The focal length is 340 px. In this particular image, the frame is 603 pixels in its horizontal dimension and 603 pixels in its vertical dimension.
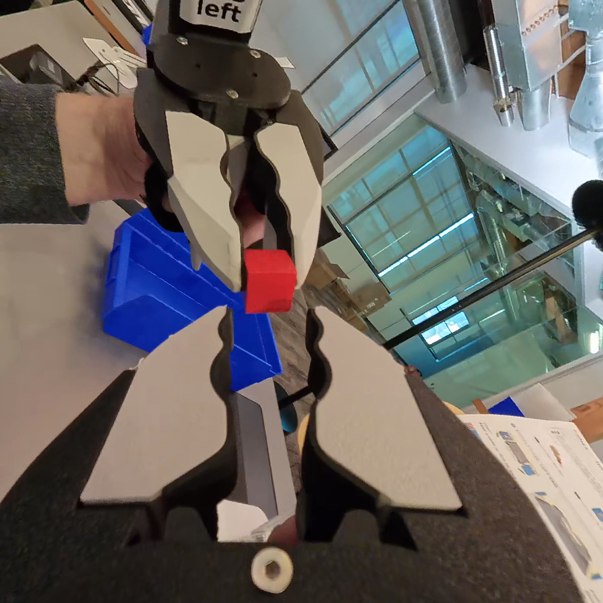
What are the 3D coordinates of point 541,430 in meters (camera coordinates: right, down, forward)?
(0.330, 0.185, 0.490)

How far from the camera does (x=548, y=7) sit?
298.6 centimetres

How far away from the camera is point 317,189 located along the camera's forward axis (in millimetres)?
173

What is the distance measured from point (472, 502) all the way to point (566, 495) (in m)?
0.48

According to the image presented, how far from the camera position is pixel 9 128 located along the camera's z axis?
21.4 cm

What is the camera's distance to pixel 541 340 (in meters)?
4.88

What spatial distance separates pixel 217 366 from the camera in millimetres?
92

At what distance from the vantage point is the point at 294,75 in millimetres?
4750

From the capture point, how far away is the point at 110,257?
1.575 feet

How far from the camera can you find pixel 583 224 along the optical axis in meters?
1.78

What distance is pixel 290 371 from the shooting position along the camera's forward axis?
107.58 inches

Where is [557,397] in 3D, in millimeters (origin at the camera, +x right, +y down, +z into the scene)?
(2426, 961, 3435)

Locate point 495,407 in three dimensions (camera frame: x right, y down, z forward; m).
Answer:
(0.813, 0.469, 1.490)

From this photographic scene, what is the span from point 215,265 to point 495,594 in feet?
0.42
